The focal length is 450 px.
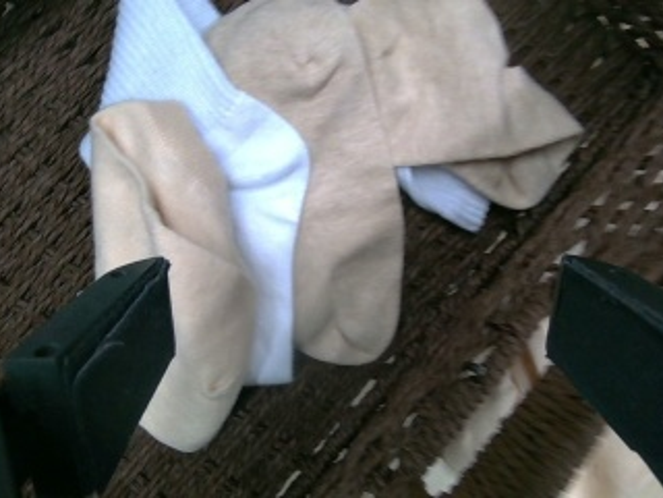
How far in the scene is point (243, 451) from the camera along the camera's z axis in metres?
0.200

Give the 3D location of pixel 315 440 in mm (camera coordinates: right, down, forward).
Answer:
(-7, 88, 205)

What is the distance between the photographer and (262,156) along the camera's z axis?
192 millimetres

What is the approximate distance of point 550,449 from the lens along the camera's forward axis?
0.116 m

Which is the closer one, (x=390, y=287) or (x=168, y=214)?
(x=168, y=214)

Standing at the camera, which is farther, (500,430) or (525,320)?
(525,320)

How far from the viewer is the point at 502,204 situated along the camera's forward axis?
0.211 m

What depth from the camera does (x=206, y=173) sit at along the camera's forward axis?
17.4 centimetres

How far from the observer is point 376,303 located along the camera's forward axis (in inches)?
8.16

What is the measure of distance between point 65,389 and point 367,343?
0.509ft

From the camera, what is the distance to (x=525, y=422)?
0.123 m

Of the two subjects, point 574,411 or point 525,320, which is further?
point 525,320

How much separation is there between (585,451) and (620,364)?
5.0 cm

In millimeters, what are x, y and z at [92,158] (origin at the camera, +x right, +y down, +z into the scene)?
(-89, -34, 164)

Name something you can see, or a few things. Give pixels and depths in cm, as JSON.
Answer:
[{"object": "white sock", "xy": [262, 164], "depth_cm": 19.2}, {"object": "beige socks", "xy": [344, 208], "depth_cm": 20.5}]

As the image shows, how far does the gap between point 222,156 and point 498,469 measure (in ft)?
0.496

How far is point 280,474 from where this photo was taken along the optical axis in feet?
0.663

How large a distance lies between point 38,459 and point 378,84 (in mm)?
181
